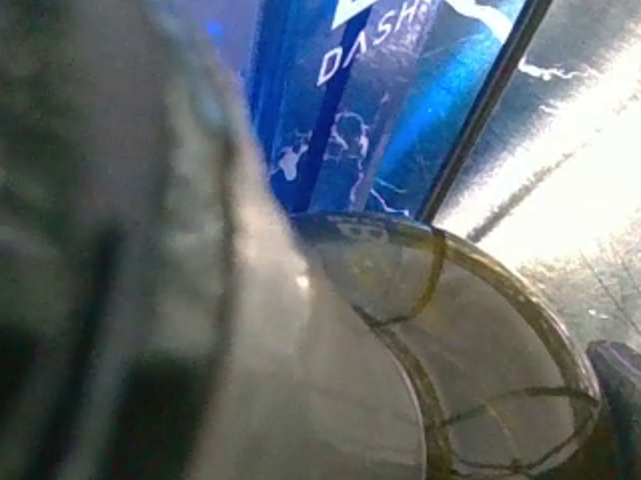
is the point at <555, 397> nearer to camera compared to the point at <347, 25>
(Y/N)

Y

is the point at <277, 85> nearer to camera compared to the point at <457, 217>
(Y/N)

Y

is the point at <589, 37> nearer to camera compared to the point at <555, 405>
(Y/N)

N

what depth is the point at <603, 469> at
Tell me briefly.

About 10.8 cm.

